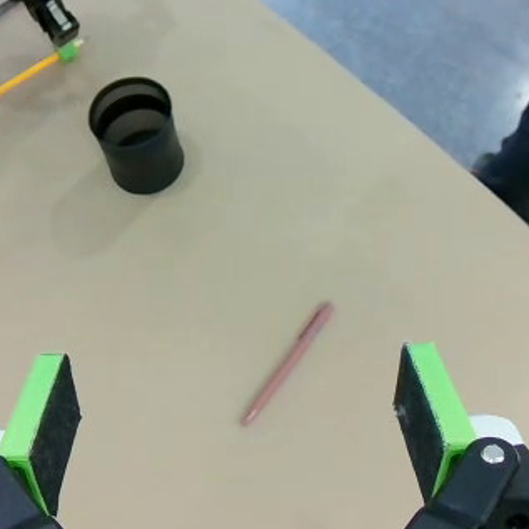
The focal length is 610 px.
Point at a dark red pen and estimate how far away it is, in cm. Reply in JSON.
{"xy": [289, 364], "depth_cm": 54.4}
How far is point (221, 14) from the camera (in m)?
0.749
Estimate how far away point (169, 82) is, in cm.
70.4
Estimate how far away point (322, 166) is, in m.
0.642
